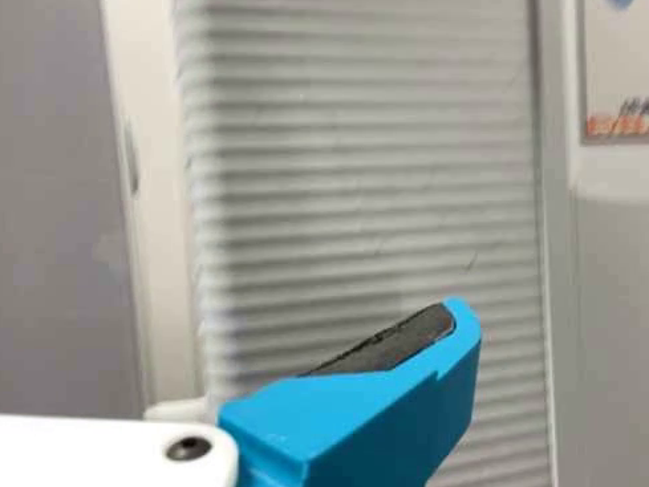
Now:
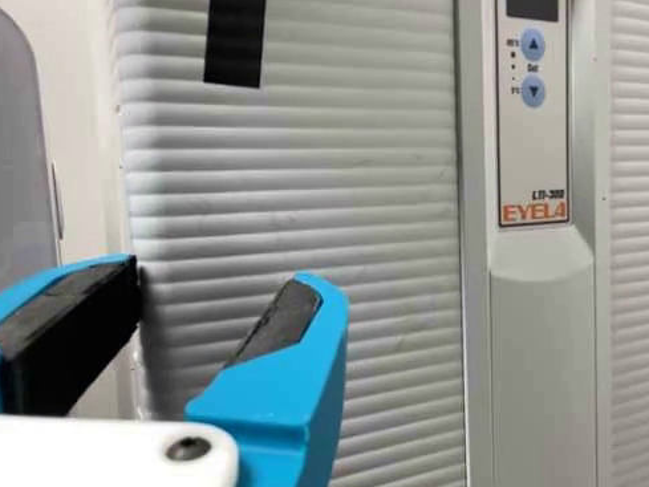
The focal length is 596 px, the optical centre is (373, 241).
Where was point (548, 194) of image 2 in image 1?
[641, 106]
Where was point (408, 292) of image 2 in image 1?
[479, 208]
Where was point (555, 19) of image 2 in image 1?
out of view
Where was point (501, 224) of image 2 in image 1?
[585, 139]
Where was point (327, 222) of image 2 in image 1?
[389, 128]
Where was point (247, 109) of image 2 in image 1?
[303, 5]
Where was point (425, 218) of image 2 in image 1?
[497, 127]
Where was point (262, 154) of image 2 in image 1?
[319, 53]
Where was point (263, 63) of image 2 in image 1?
out of view
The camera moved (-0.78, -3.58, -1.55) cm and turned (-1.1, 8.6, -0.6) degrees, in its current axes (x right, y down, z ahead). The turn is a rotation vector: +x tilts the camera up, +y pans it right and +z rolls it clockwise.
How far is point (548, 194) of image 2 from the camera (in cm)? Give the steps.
In image 1: (641, 106)
Lens distortion: small
With the camera's turn undone = (641, 106) rotated by (1.1, -8.6, 0.6) degrees = (542, 104)
Parallax in y = 104 - 194 = -90 px
Pixels from centre = 104 - 241 = -137 px
Depth = (focal length * move down - pixels from centre * move ahead) / parallax = (596 * (-3.58) - (-137) * (-1.55)) / (-90) = (-2133.68 - 212.35) / (-90) = -2346.03 / (-90) = 26.1 cm
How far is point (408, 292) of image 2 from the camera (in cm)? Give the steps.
In image 1: (479, 208)
Lens distortion: small
With the camera's turn undone = (479, 208) rotated by (1.1, -8.6, 0.6) degrees = (389, 198)
Parallax in y = 198 - 292 = -94 px
Pixels from centre = 198 - 241 = -43 px
Depth = (focal length * move down - pixels from centre * move ahead) / parallax = (596 * (-3.58) - (-43) * (-1.55)) / (-94) = (-2133.68 - 66.65) / (-94) = -2200.33 / (-94) = 23.4 cm
